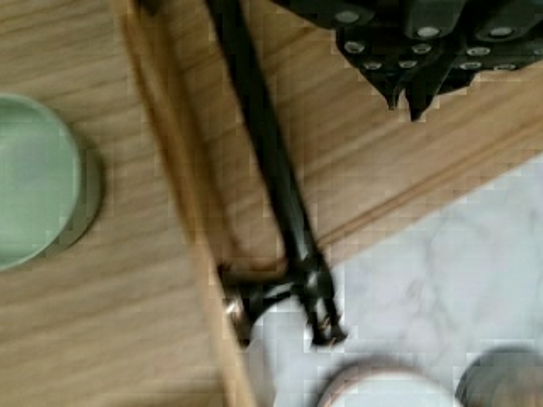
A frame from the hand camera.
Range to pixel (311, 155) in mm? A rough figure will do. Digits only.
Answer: 406
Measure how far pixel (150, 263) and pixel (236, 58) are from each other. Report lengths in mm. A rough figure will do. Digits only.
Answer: 165
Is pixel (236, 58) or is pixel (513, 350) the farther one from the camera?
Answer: pixel (513, 350)
